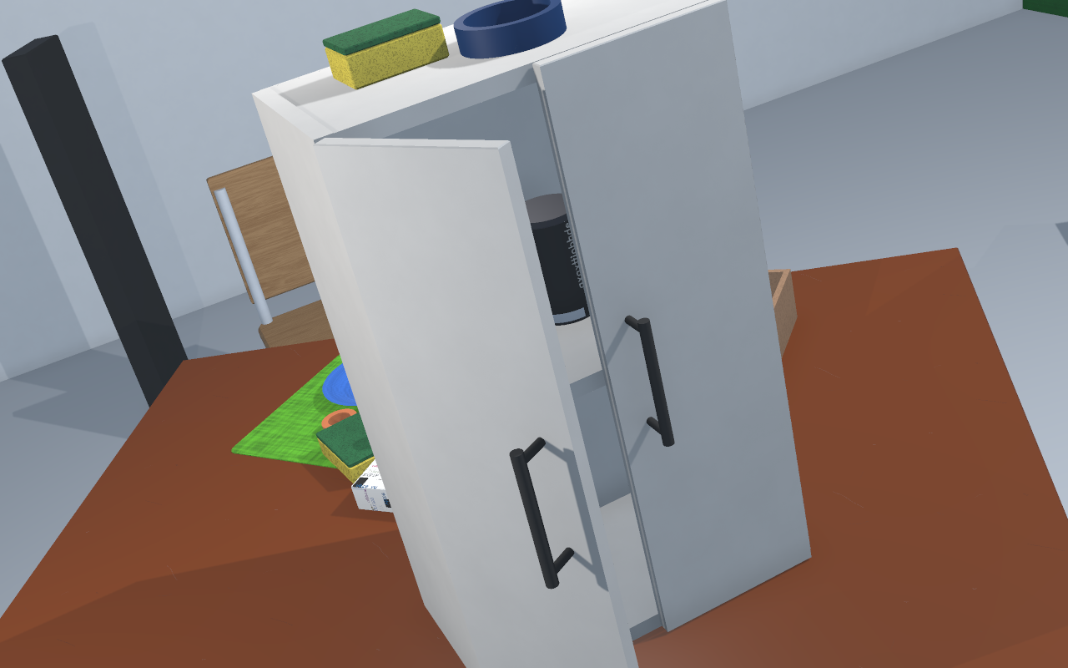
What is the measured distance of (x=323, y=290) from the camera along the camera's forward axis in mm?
1177

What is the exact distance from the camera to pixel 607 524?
1409 millimetres

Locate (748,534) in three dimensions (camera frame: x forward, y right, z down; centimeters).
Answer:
(125.7, 21.3, 19.9)

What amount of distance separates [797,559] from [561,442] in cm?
45.1

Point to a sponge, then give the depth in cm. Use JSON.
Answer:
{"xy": [385, 48], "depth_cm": 104.6}

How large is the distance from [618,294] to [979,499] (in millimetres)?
505

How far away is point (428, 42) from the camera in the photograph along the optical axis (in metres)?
1.060

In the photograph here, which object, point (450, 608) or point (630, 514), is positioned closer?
point (450, 608)

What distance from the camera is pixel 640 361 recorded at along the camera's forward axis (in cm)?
112.8

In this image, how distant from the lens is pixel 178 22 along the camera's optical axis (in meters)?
4.156

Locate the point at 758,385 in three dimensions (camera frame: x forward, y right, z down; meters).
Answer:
(1.196, 0.212, 0.048)

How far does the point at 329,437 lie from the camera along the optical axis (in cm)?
167.8

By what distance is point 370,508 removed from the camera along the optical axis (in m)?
1.565

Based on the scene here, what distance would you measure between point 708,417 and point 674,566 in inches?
6.15

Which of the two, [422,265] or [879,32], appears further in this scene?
[879,32]

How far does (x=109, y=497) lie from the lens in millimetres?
1743

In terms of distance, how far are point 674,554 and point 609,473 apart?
0.218 meters

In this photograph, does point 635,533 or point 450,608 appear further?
point 635,533
